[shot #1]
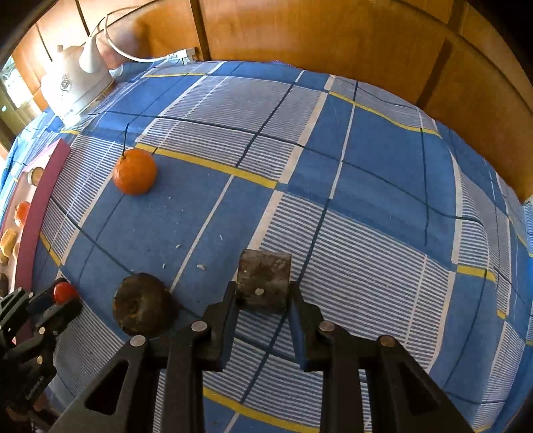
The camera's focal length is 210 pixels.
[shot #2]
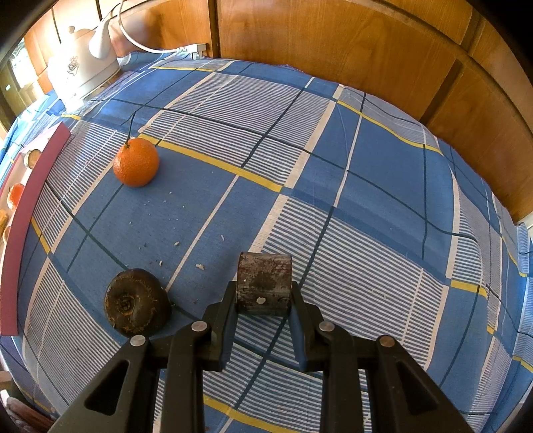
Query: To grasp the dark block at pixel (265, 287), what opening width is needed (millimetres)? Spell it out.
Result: Twenty-eight millimetres.
